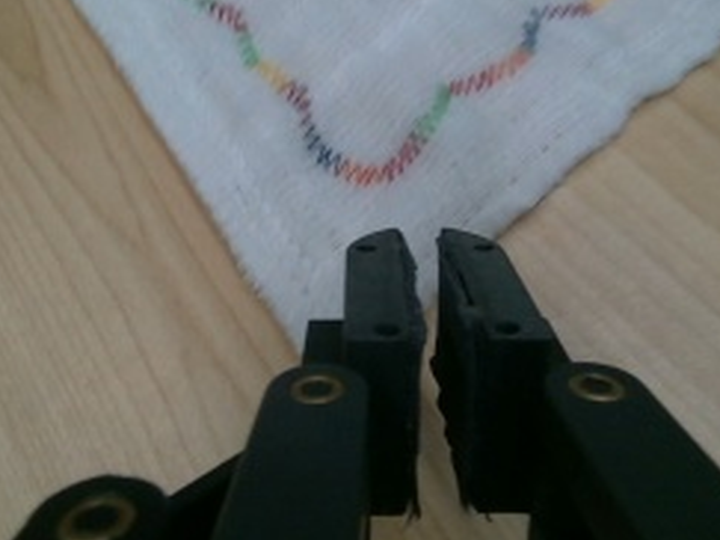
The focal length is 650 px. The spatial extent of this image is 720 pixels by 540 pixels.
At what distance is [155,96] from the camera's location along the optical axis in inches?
5.76

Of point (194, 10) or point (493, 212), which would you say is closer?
point (493, 212)

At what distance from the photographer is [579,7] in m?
0.151

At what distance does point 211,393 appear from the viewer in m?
0.122

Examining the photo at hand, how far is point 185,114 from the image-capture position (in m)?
0.138

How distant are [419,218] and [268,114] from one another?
1.26 inches

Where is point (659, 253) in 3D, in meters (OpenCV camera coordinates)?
(0.061, -0.003, 0.131)

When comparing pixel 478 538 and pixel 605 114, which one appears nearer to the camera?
pixel 478 538

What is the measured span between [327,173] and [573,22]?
0.268 feet

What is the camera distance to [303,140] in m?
0.109

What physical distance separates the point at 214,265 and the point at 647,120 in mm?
100

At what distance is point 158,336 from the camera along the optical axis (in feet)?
0.412

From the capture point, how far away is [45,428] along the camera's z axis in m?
0.120

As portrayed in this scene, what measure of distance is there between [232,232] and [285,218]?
0.102 ft

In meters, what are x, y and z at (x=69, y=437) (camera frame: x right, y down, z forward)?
(-0.053, 0.030, 0.119)

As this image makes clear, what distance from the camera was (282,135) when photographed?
0.109 metres

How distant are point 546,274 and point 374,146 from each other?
0.045m

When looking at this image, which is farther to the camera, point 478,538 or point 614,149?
point 614,149

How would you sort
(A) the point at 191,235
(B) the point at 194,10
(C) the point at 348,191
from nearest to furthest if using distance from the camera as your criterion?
(C) the point at 348,191
(A) the point at 191,235
(B) the point at 194,10

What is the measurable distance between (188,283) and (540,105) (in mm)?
83

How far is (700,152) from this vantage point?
0.456 ft

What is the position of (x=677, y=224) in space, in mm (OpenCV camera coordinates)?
(66, -10, 133)

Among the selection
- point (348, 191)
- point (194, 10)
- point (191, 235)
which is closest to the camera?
point (348, 191)
